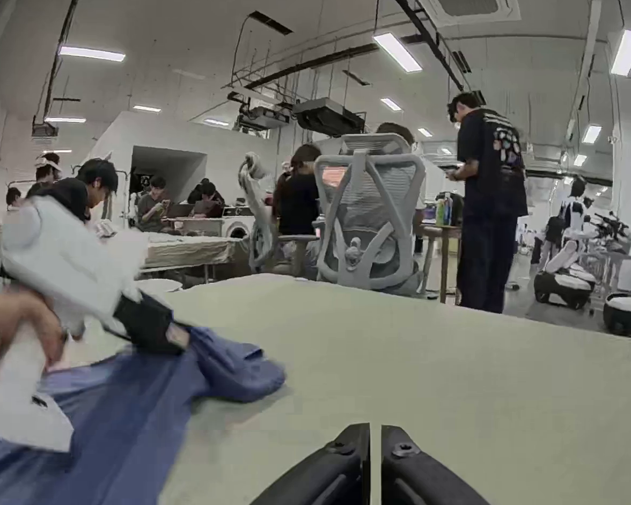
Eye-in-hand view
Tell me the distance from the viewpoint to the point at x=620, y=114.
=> About 3.215 metres.
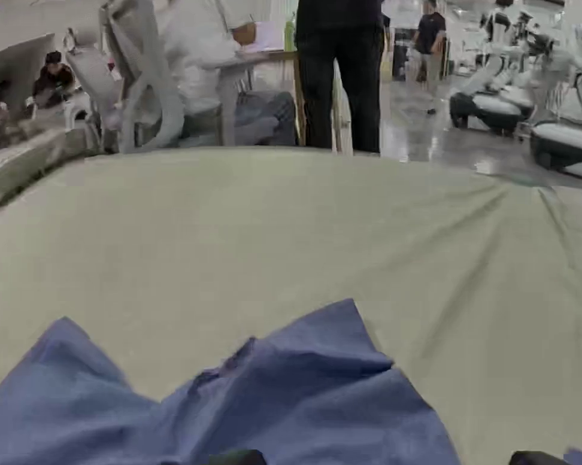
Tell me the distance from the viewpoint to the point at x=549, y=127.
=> About 1.952 metres.
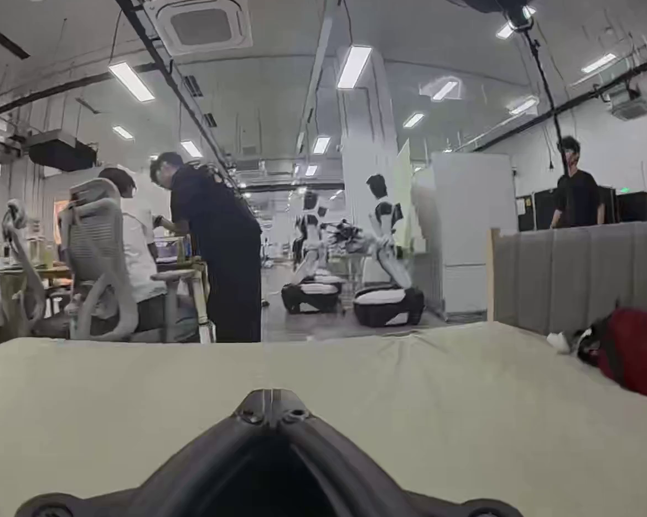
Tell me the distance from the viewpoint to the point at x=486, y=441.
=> About 0.424 metres.
